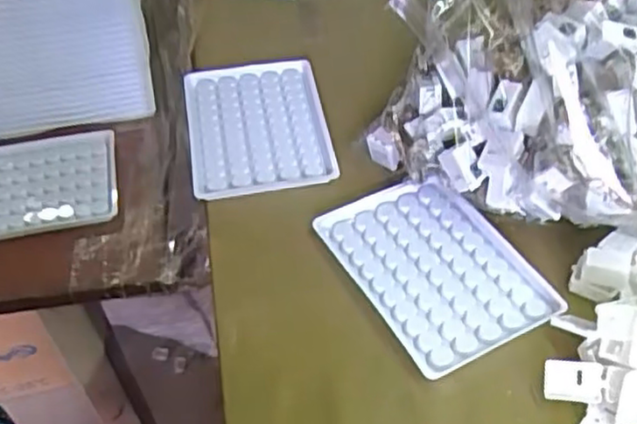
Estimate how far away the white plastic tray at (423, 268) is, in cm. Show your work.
Endpoints: (380, 190), (498, 348)
True size ≈ 11.5 cm
Size in the image = √((498 − 380)² + (348 − 190)²) = 197 px
Focal length ≈ 680 px
Depth = focal length × true size / size in the image = 680 × 11.5 / 197 = 39.7 cm
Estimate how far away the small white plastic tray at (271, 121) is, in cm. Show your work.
Endpoints: (189, 140), (325, 119)
True size ≈ 9.6 cm
Size in the image = √((325 − 189)² + (140 − 119)²) = 138 px
Depth = focal length × true size / size in the image = 680 × 9.6 / 138 = 47.3 cm
